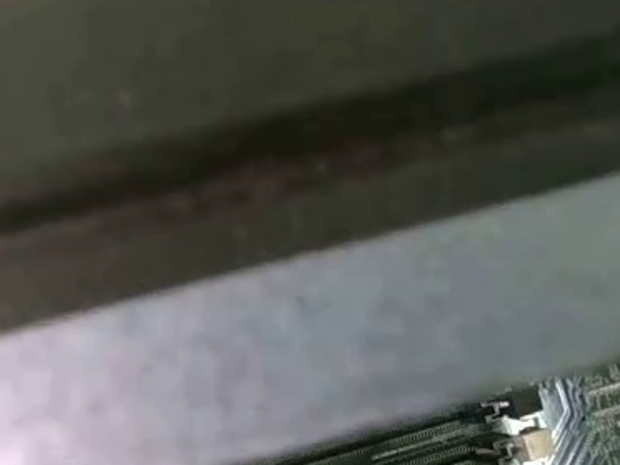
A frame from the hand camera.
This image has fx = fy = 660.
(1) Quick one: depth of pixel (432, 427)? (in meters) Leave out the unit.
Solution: 0.165
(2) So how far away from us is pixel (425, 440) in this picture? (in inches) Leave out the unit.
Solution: 6.5
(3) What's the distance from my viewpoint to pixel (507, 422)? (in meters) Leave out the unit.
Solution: 0.161
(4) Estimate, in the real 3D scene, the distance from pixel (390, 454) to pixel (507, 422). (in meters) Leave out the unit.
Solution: 0.030
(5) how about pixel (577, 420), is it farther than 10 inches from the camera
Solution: Nope.
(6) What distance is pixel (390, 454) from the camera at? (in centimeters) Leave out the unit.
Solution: 16.5
